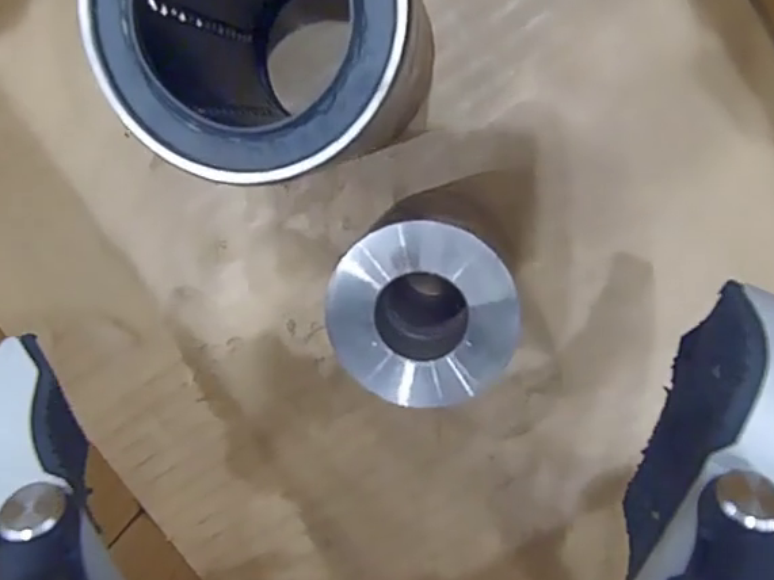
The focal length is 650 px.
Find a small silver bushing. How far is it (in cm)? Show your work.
Position in the image: (423, 317)
Edges: (362, 237), (493, 381)
Apparent span = sqrt((493 - 362)**2 + (381 - 237)**2) = 195 px
Physical span ~ 3.8 cm
Depth = focal length * physical span / apparent span = 650 * 3.8 / 195 = 12.7 cm
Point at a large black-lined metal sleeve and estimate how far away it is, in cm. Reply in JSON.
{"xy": [248, 4], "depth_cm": 13.8}
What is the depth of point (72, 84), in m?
0.171
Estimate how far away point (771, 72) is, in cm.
14.6
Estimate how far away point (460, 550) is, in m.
0.192
